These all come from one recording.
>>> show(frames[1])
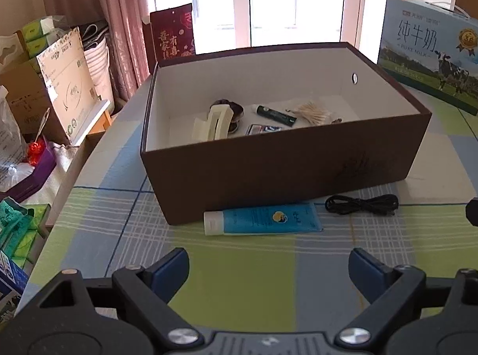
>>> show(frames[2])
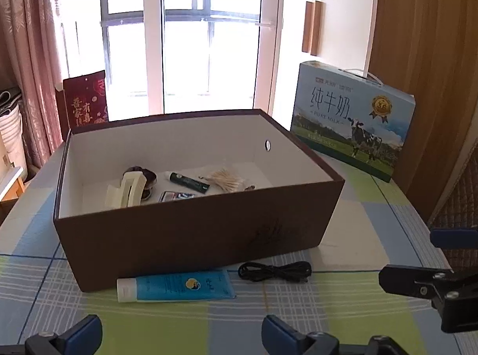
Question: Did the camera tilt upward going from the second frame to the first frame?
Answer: No

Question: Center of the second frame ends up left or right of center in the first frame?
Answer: Right

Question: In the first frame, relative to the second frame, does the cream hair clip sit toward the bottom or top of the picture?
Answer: Top

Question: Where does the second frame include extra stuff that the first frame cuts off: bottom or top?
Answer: Top

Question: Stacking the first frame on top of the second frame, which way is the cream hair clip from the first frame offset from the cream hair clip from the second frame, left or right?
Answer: Right

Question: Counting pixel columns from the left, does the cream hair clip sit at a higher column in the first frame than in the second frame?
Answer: Yes

